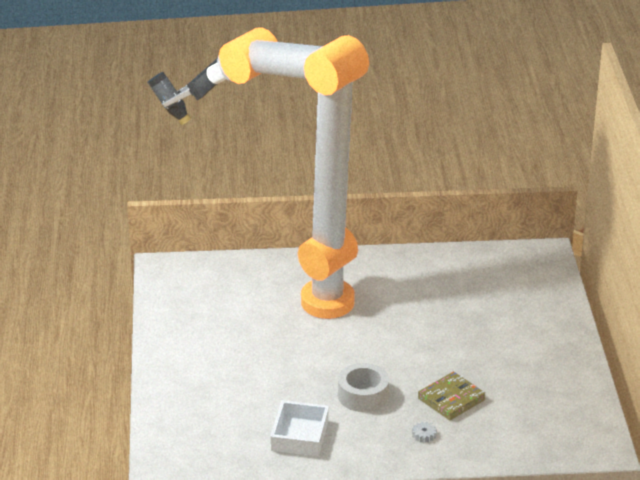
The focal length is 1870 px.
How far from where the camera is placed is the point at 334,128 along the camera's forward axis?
405.4cm

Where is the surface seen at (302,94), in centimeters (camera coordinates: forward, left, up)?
(648.2, 6.1, 50.3)

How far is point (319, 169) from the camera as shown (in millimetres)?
4133

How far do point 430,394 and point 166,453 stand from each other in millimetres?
588

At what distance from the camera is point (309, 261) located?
427.0 centimetres

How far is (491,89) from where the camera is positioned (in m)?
6.514

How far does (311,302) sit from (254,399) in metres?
0.335

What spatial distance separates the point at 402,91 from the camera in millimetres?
6501

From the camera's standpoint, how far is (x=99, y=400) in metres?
5.108

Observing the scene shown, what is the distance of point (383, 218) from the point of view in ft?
14.881

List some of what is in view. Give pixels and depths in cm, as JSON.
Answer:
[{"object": "tray", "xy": [299, 428], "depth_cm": 400.2}]

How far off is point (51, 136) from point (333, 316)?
2.199 metres

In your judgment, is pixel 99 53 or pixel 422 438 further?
pixel 99 53

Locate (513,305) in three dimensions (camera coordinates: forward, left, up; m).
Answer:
(4.374, -0.452, -0.153)

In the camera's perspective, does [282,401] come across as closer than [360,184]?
Yes

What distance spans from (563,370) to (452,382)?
0.263 metres

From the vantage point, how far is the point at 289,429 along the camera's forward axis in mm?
4000
